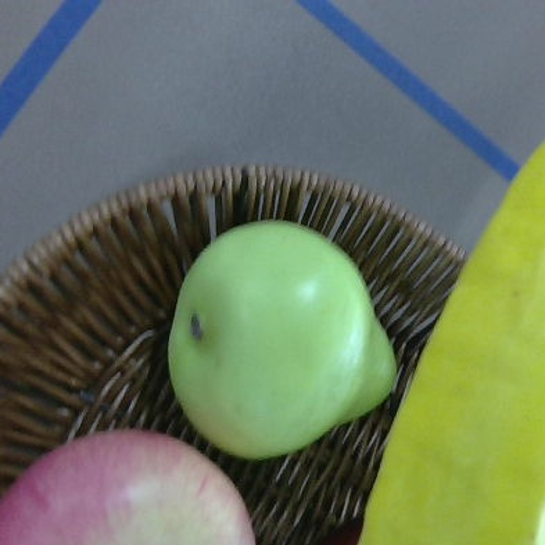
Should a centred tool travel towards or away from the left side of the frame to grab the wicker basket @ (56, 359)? Towards
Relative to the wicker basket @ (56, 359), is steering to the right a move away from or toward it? Away from
